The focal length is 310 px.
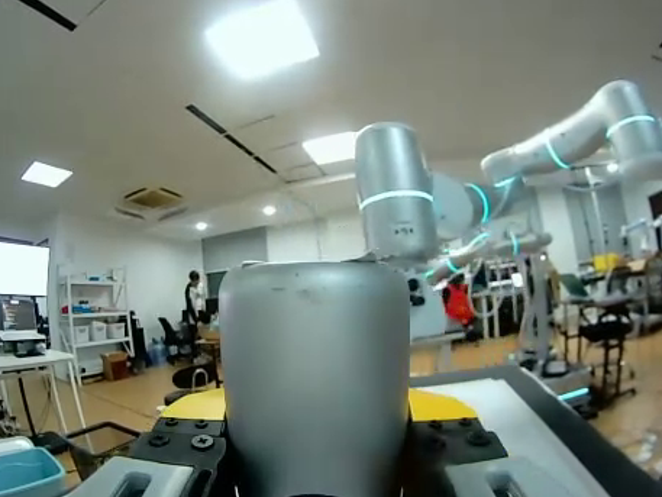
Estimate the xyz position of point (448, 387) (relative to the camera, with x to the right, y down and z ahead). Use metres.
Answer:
(0.262, 0.306, 0.596)

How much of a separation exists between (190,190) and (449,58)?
3492mm

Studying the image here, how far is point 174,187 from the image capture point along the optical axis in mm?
3668

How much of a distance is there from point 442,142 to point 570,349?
2.726m

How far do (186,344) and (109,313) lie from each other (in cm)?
162.3

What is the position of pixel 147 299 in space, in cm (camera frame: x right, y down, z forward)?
(-327.1, 87.9, 470.6)

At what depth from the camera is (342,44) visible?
1.795 metres

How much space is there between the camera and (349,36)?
1.724 meters

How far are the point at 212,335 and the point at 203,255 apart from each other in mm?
3988

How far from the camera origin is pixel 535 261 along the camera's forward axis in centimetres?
181.9

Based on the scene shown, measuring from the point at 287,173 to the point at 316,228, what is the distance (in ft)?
5.816

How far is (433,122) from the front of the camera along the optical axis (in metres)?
2.910

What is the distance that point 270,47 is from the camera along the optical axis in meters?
1.639

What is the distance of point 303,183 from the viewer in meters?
4.145

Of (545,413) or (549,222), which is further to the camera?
(549,222)

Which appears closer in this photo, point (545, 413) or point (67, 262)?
point (545, 413)

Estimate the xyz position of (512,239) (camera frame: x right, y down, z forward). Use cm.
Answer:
(113.9, -6.4, 169.2)

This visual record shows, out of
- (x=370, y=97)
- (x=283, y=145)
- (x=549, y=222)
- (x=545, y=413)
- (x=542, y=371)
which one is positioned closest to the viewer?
(x=545, y=413)

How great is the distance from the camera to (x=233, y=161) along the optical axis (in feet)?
10.873

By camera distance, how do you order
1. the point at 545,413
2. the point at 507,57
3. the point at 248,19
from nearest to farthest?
the point at 545,413 < the point at 248,19 < the point at 507,57

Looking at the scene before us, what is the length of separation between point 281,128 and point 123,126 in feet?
5.036

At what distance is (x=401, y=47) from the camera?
1837 mm

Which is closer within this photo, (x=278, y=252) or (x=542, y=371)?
(x=542, y=371)
